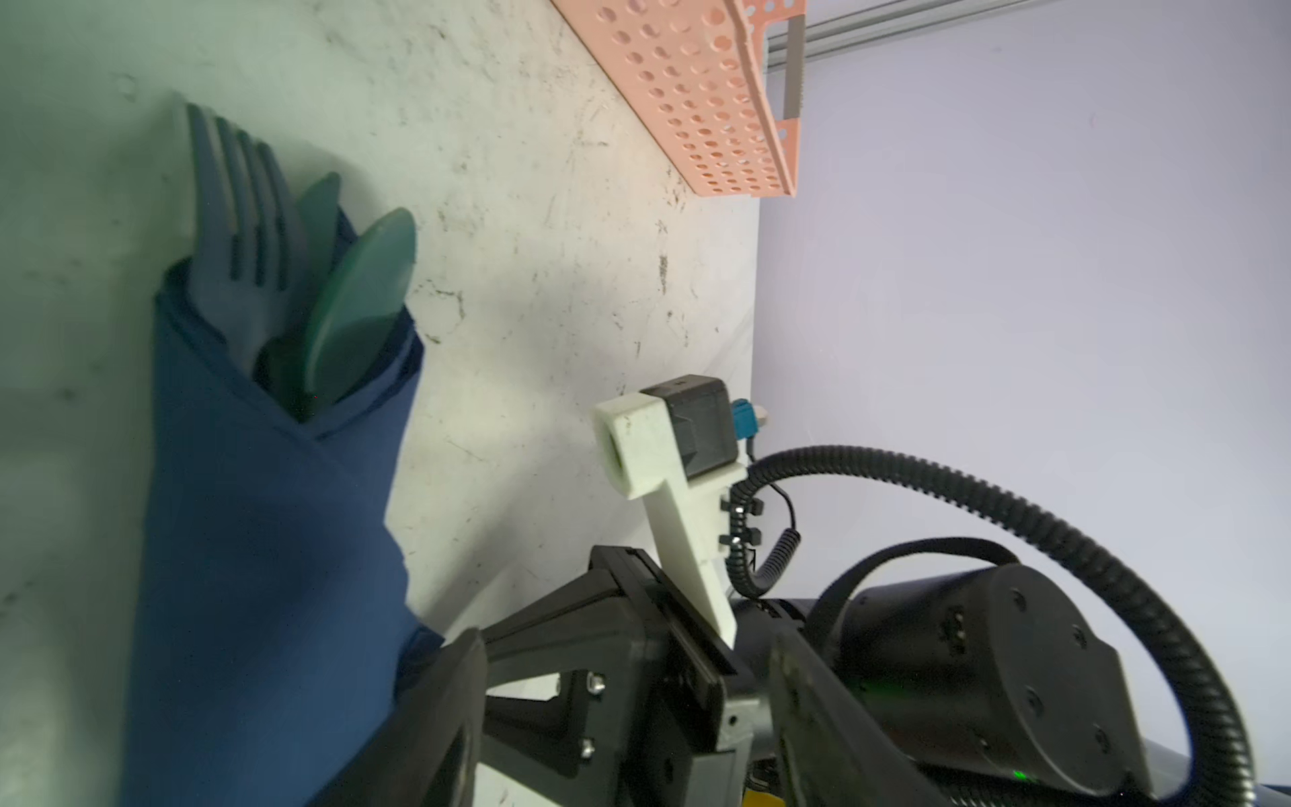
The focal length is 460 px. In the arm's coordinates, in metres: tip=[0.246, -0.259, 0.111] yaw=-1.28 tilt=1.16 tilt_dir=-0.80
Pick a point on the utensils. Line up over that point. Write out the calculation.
Utensils: at (293, 280)
Where the gripper would land: (339, 576)
Error right in the image ≈ -0.019 m
Error up in the image ≈ 0.078 m
Image right, in the arm's axes = (cos(yaw), sin(yaw)) = (cos(-1.28), sin(-1.28)) = (0.287, -0.958)
Image up, in the arm's axes = (-sin(yaw), cos(yaw)) = (0.958, 0.287)
Move = error right · image right + error up · image up = -0.019 · (0.287, -0.958) + 0.078 · (0.958, 0.287) = (0.069, 0.041) m
Goal = tip + move = (0.246, -0.259) + (0.069, 0.041) = (0.315, -0.218) m
Length of the move = √(0.069² + 0.041²) = 0.080 m
Already lined up (within 0.02 m)? 0.080 ≥ 0.02, so no
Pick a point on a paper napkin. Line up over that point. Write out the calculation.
Paper napkin: at (266, 532)
Where the gripper would land: (339, 576)
Error right in the image ≈ -0.029 m
Error up in the image ≈ 0.023 m
Image right, in the arm's axes = (cos(yaw), sin(yaw)) = (cos(-1.28), sin(-1.28)) = (0.287, -0.958)
Image up, in the arm's axes = (-sin(yaw), cos(yaw)) = (0.958, 0.287)
Move = error right · image right + error up · image up = -0.029 · (0.287, -0.958) + 0.023 · (0.958, 0.287) = (0.014, 0.034) m
Goal = tip + move = (0.246, -0.259) + (0.014, 0.034) = (0.260, -0.225) m
Length of the move = √(0.014² + 0.034²) = 0.037 m
Already lined up (within 0.02 m)? 0.037 ≥ 0.02, so no
